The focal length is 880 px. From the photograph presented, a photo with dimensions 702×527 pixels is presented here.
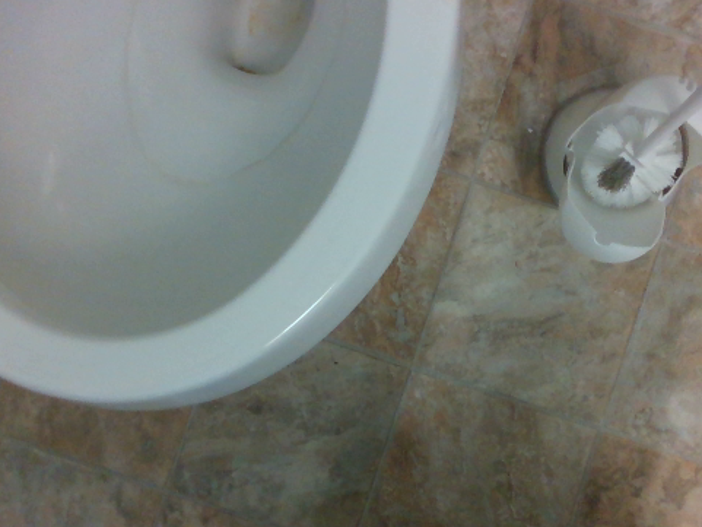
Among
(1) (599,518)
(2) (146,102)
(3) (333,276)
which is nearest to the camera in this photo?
(3) (333,276)

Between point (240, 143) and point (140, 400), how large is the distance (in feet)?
0.823

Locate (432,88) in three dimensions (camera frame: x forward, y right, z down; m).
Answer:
(0.513, 0.047, -0.101)

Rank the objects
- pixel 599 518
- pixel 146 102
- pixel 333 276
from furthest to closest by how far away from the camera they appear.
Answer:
pixel 599 518 → pixel 146 102 → pixel 333 276

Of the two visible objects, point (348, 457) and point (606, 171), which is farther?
point (348, 457)

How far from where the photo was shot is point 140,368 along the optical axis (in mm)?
526

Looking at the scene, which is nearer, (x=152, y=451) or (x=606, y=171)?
(x=606, y=171)

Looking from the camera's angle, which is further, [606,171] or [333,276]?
[606,171]

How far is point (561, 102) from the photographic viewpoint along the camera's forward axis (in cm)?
87.2

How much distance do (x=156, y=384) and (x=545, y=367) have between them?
45.6 cm

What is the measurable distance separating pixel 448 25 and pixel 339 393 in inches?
17.66

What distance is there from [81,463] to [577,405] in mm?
491

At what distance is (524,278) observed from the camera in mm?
866

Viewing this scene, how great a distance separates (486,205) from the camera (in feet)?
2.857

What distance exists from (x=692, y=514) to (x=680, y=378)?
13.0 centimetres

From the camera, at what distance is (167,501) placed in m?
0.875

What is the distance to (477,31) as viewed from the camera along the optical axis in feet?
2.879

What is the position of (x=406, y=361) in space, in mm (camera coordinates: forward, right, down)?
(868, 55, 96)

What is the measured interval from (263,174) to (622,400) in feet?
1.397

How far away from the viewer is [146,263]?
0.633 m

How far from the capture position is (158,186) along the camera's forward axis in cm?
68.7

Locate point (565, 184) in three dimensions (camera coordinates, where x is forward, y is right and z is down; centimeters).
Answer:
(73.4, 17.7, -6.5)

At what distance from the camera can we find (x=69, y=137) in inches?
26.52
